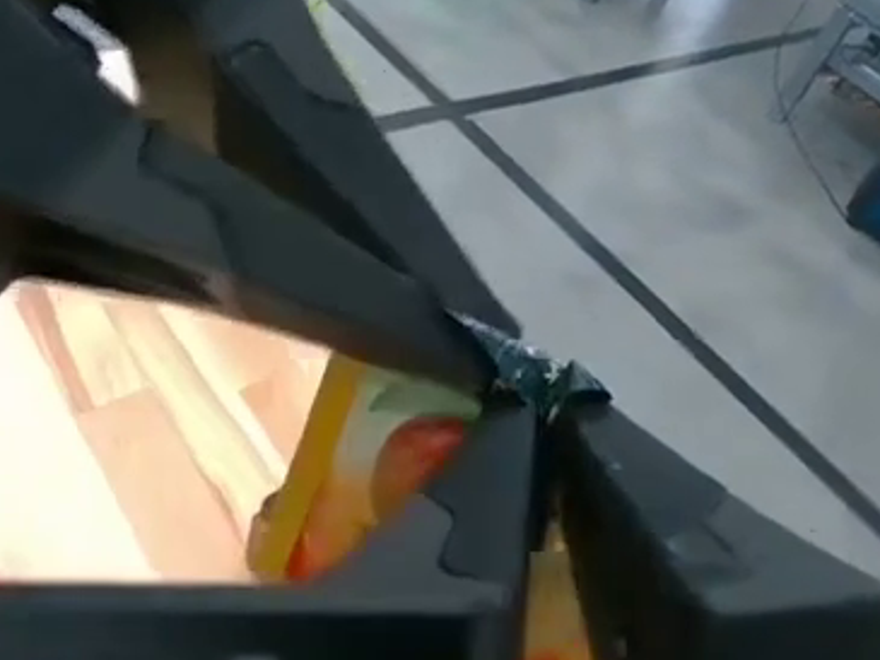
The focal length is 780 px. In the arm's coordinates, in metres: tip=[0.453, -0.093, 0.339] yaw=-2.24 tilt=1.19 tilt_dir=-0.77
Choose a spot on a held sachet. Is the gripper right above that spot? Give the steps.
Held sachet: at (367, 468)
Going straight down, the gripper lands: below the image
Offset right in the image: about -0.020 m
Offset up in the image: about 0.007 m
Image right, in the arm's axes = (cos(yaw), sin(yaw)) = (cos(-2.24), sin(-2.24)) = (-0.620, -0.784)
Image up, in the arm's axes = (-sin(yaw), cos(yaw)) = (0.784, -0.620)
Move = offset right * image right + offset up * image up = -0.020 * (-0.620, -0.784) + 0.007 * (0.784, -0.620) = (0.018, 0.011) m
Target = tip + move = (0.453, -0.093) + (0.018, 0.011) = (0.471, -0.082) m
Length of the move = sqrt(0.018^2 + 0.011^2) = 0.021 m
Lined up (within 0.02 m)? 0.021 >= 0.02, so no
